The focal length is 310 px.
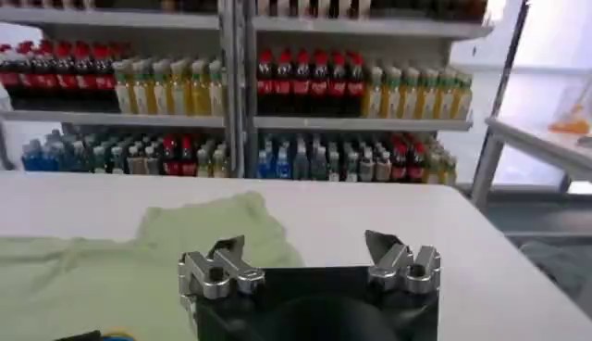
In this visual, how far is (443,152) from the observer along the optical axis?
134.0 centimetres

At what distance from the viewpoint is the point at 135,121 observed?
120.0 centimetres

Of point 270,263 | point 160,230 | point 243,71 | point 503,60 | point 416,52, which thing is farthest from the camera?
point 503,60

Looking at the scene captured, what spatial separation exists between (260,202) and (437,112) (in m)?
1.031

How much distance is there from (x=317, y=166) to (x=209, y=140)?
520mm

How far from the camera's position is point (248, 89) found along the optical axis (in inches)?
46.55

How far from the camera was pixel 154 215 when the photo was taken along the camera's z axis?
432 mm

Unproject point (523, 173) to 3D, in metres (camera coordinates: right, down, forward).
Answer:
(1.518, -0.019, 2.061)

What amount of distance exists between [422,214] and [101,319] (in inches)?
16.44

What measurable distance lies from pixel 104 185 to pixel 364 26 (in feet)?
3.280

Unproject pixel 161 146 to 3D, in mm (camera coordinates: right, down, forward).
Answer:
(-611, -131, 1348)

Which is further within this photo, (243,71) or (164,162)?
(164,162)

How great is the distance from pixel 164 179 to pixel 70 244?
193 millimetres

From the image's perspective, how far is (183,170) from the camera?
128.8cm

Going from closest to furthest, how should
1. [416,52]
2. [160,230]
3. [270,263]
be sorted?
[270,263] → [160,230] → [416,52]

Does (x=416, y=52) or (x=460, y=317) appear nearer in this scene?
(x=460, y=317)

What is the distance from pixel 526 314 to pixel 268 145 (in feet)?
3.845

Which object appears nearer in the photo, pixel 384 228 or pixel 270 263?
pixel 270 263

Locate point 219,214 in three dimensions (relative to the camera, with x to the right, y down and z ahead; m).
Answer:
(-0.115, 0.055, 0.442)

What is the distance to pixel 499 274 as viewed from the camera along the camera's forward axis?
348 mm

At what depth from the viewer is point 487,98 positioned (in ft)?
5.652

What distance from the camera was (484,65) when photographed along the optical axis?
1642 millimetres

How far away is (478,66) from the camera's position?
1648 mm
